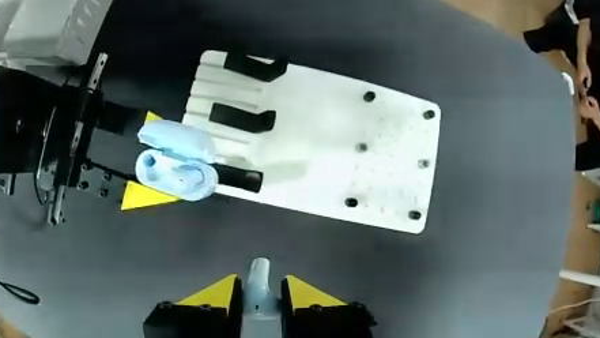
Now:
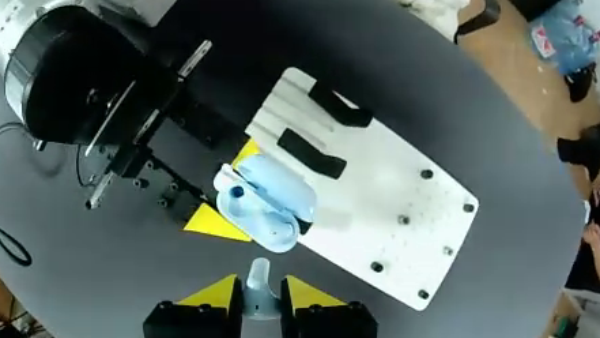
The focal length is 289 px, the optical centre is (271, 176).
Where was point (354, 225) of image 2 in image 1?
[311, 169]
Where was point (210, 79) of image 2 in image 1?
[142, 88]
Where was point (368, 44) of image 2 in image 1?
[272, 3]
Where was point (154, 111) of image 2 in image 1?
[77, 124]
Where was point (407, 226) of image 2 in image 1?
[368, 153]
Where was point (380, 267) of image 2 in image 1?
[354, 202]
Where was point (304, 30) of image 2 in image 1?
[210, 15]
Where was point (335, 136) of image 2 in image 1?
[264, 95]
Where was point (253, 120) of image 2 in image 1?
[186, 109]
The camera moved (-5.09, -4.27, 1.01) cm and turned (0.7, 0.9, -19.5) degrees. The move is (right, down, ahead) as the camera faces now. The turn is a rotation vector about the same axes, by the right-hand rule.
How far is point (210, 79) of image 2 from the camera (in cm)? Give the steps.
Same point in image 1: (142, 88)
Lens distortion: too large to triangulate
Estimated depth ≈ 31.0 cm
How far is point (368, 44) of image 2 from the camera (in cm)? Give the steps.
Same point in image 1: (272, 3)
Lens distortion: too large to triangulate
Estimated depth ≈ 31.9 cm
